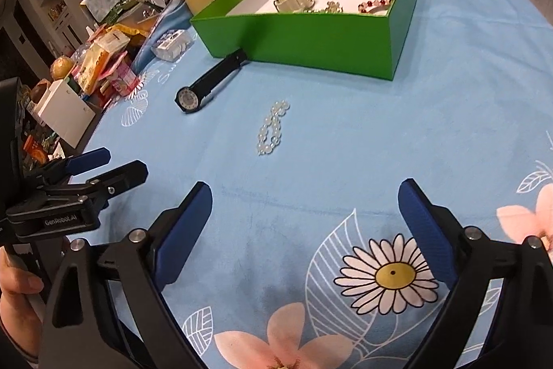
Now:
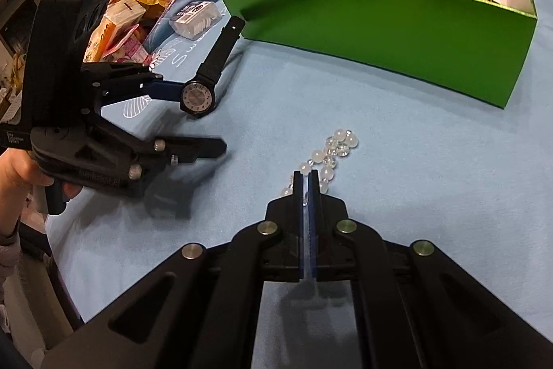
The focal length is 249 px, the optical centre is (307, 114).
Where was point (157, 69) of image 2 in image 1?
[146, 88]
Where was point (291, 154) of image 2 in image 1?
[249, 128]
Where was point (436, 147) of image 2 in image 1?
[340, 111]
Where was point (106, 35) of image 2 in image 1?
[101, 62]
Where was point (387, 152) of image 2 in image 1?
[309, 118]
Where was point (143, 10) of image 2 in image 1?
[128, 39]
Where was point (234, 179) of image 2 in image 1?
[214, 149]
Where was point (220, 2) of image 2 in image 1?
[191, 28]
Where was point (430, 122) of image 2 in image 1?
[337, 97]
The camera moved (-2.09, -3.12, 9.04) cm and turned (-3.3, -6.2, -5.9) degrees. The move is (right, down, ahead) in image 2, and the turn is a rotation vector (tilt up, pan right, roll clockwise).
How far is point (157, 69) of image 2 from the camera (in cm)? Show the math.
Match in image 1: (146, 88)
Lens distortion: too large to triangulate
Depth by eye ≈ 30.7 cm
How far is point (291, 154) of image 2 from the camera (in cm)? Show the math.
Match in image 1: (249, 128)
Lens distortion: small
Corrected for the turn = (249, 128) rotated by (3.3, 6.2, 5.9) degrees = (276, 109)
Parallax in y = 109 - 154 = -45 px
Pixels from centre = 109 - 114 = -5 px
Depth = (focal length · move down - pixels from centre · move ahead) / parallax = (249 · (-3.12) - (-5) · 9.04) / (-45) = (-776.88 - (-45.2)) / (-45) = -731.68 / (-45) = 16.3 cm
